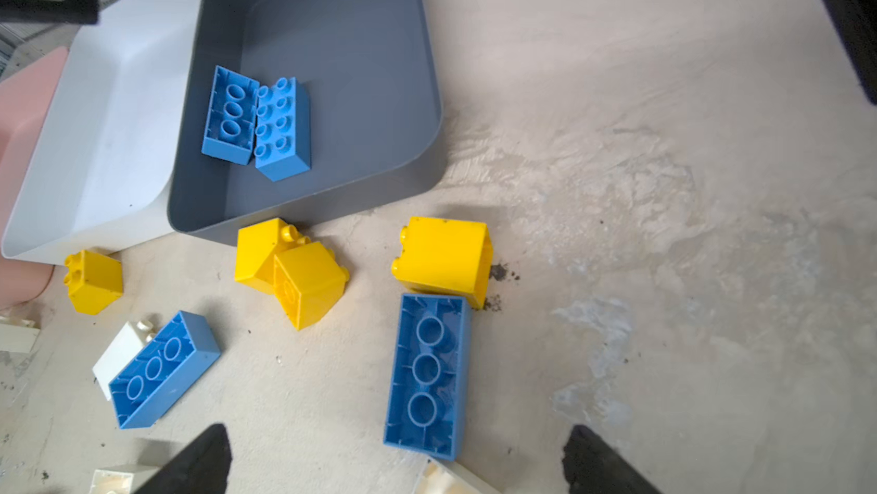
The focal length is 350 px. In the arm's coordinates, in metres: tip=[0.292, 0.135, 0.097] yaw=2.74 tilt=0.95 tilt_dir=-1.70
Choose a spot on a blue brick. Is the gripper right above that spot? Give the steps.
Blue brick: pixel (426, 410)
Where the gripper would land: (446, 445)
Gap right in the picture ≈ -0.010 m
Gap up in the picture ≈ 0.013 m
Picture right, in the arm's axes = (cos(yaw), sin(yaw)) = (cos(2.74), sin(2.74)) = (-0.920, 0.391)
Picture up, in the arm's axes = (-sin(yaw), cos(yaw)) = (-0.391, -0.920)
Move = gap right × picture right + gap up × picture up = -0.010 × (-0.920, 0.391) + 0.013 × (-0.391, -0.920) = (0.004, -0.016) m
Target = tip + move = (0.292, 0.135) + (0.004, -0.016) = (0.296, 0.119) m
Distance to move = √(0.004² + (-0.016)²) = 0.016 m
Lined up (within 0.02 m)? 0.016 < 0.02, so yes
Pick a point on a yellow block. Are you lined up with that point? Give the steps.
Yellow block: pixel (443, 262)
Where the gripper would land: (446, 445)
Gap right in the picture ≈ 0.007 m
Gap up in the picture ≈ 0.070 m
Picture right, in the arm's axes = (cos(yaw), sin(yaw)) = (cos(2.74), sin(2.74)) = (-0.920, 0.391)
Picture up, in the arm's axes = (-sin(yaw), cos(yaw)) = (-0.391, -0.920)
Move = gap right × picture right + gap up × picture up = 0.007 × (-0.920, 0.391) + 0.070 × (-0.391, -0.920) = (-0.034, -0.062) m
Target = tip + move = (0.292, 0.135) + (-0.034, -0.062) = (0.258, 0.073) m
Distance to move = √((-0.034)² + (-0.062)²) = 0.071 m
Lined up (within 0.02 m)? 0.071 ≥ 0.02, so no
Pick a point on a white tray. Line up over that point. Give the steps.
White tray: pixel (93, 195)
Where the gripper would land: (446, 445)
Gap right in the picture ≈ -0.335 m
Gap up in the picture ≈ 0.196 m
Picture right, in the arm's axes = (cos(yaw), sin(yaw)) = (cos(2.74), sin(2.74)) = (-0.920, 0.391)
Picture up, in the arm's axes = (-sin(yaw), cos(yaw)) = (-0.391, -0.920)
Move = gap right × picture right + gap up × picture up = -0.335 × (-0.920, 0.391) + 0.196 × (-0.391, -0.920) = (0.232, -0.311) m
Target = tip + move = (0.292, 0.135) + (0.232, -0.311) = (0.524, -0.176) m
Distance to move = √(0.232² + (-0.311)²) = 0.388 m
Lined up before moving (within 0.02 m)? 0.388 ≥ 0.02, so no
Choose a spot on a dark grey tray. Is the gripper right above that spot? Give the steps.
Dark grey tray: pixel (315, 15)
Where the gripper would land: (446, 445)
Gap right in the picture ≈ -0.097 m
Gap up in the picture ≈ 0.313 m
Picture right, in the arm's axes = (cos(yaw), sin(yaw)) = (cos(2.74), sin(2.74)) = (-0.920, 0.391)
Picture up, in the arm's axes = (-sin(yaw), cos(yaw)) = (-0.391, -0.920)
Move = gap right × picture right + gap up × picture up = -0.097 × (-0.920, 0.391) + 0.313 × (-0.391, -0.920) = (-0.033, -0.326) m
Target = tip + move = (0.292, 0.135) + (-0.033, -0.326) = (0.259, -0.191) m
Distance to move = √((-0.033)² + (-0.326)²) = 0.328 m
Lined up (within 0.02 m)? 0.328 ≥ 0.02, so no
